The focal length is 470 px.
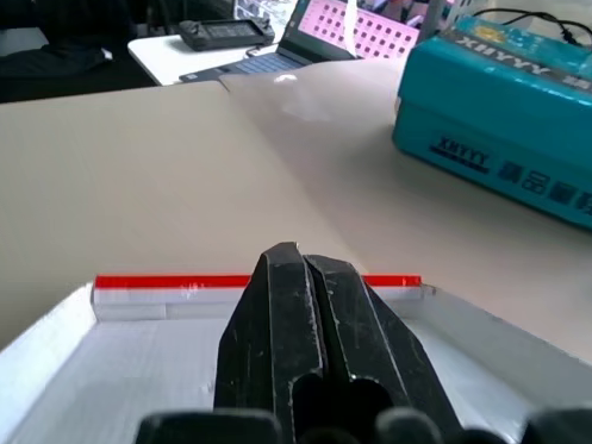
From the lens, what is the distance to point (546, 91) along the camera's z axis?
34.2 cm

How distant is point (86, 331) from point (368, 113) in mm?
352

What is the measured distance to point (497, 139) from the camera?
0.37 meters

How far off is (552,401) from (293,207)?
20.0 cm

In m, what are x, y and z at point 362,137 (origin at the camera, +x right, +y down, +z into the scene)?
(0.061, -0.077, 0.440)

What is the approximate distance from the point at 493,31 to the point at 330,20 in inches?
17.19

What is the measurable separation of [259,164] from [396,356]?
1.068 feet

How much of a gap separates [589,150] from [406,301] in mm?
188

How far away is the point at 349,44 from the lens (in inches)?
31.56

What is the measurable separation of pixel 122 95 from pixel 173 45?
1.709 feet

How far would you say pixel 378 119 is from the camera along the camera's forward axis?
1.548 feet

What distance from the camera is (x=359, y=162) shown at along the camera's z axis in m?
0.41

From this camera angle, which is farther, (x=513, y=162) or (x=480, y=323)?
(x=513, y=162)

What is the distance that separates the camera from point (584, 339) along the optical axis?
0.28m

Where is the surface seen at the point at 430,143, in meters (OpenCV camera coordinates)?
(0.111, -0.065, 0.400)

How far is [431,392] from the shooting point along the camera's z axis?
0.07m

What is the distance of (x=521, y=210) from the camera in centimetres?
38.2

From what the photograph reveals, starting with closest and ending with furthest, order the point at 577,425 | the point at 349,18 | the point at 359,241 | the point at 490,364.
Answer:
the point at 577,425 < the point at 490,364 < the point at 359,241 < the point at 349,18

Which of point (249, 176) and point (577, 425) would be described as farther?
point (249, 176)

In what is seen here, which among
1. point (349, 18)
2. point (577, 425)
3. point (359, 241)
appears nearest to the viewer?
point (577, 425)

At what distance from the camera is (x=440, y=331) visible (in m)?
0.25

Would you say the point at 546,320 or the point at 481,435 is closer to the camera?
the point at 481,435

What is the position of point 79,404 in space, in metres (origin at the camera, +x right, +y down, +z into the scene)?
(-0.086, 0.072, 0.177)
